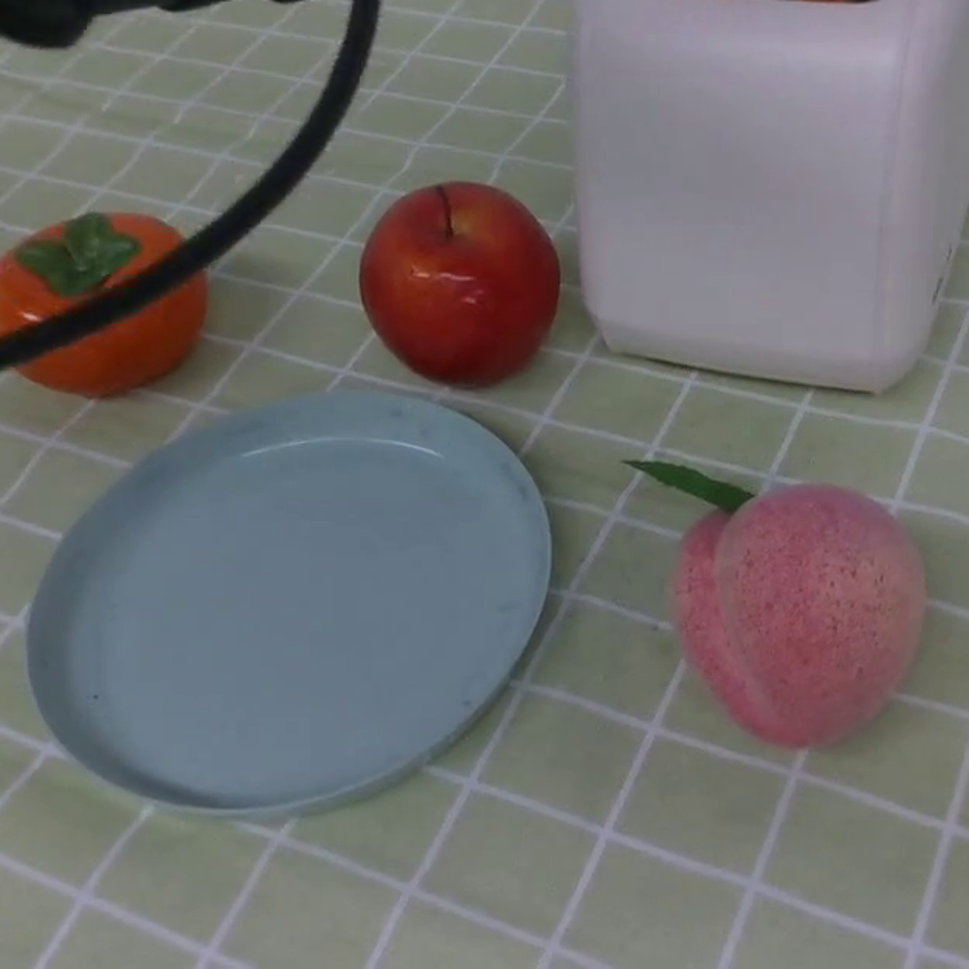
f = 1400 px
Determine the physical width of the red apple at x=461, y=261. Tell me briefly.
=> The breadth of the red apple at x=461, y=261 is about 0.080 m.
